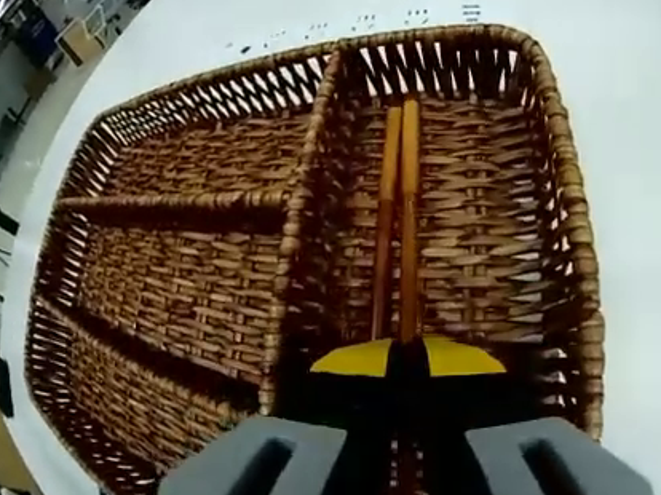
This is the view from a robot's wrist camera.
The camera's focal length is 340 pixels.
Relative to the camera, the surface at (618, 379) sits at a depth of 9 centimetres.
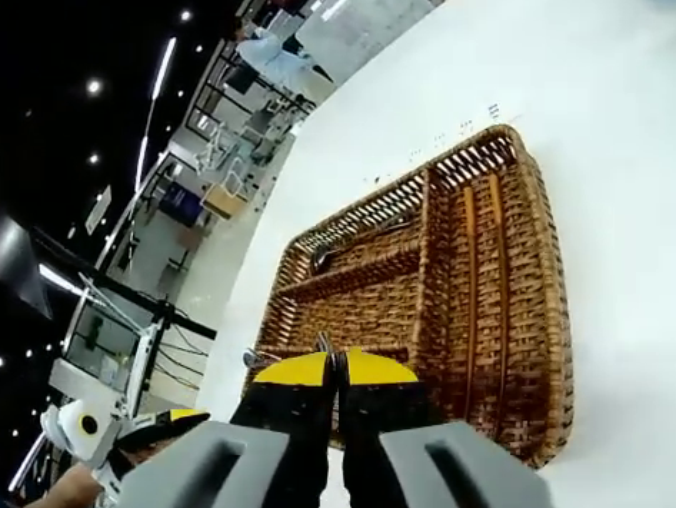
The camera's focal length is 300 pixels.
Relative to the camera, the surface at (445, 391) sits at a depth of 20 centimetres.
